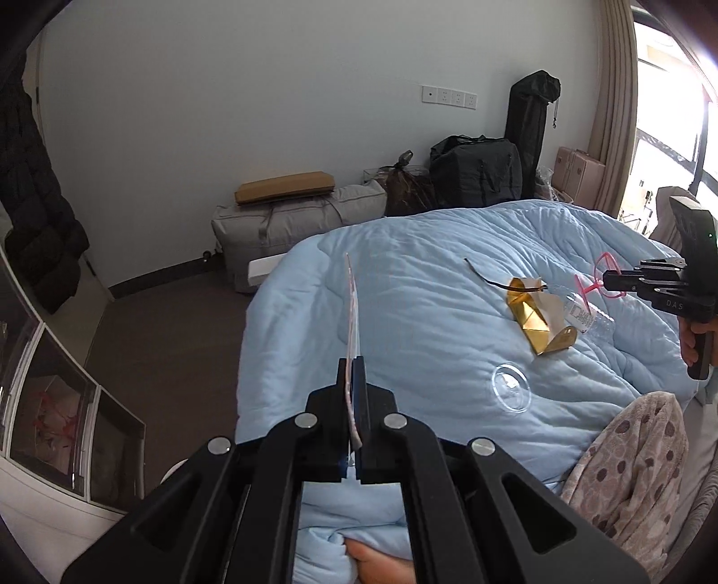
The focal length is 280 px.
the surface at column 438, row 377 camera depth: 12.9 in
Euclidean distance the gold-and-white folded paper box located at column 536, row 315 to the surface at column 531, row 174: 56.9 in
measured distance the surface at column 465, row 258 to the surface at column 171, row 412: 41.6 in
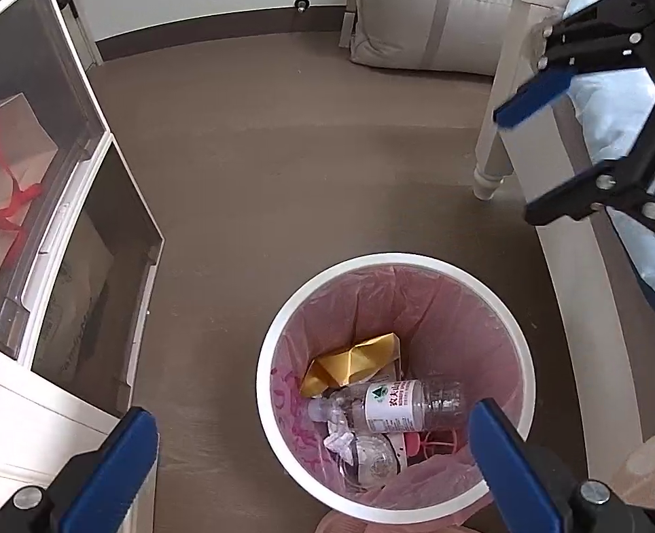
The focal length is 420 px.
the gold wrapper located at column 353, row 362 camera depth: 19.1 in
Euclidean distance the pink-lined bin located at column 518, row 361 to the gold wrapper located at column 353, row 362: 7.7 in
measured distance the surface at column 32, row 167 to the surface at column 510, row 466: 23.9 in
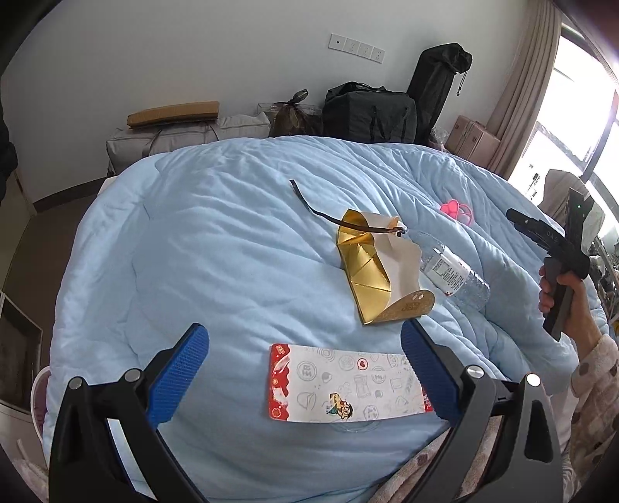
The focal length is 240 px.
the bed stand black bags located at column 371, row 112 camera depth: 37.7 in
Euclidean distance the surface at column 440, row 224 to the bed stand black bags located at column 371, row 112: 34.1 in
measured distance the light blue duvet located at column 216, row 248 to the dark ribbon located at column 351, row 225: 6.2 in
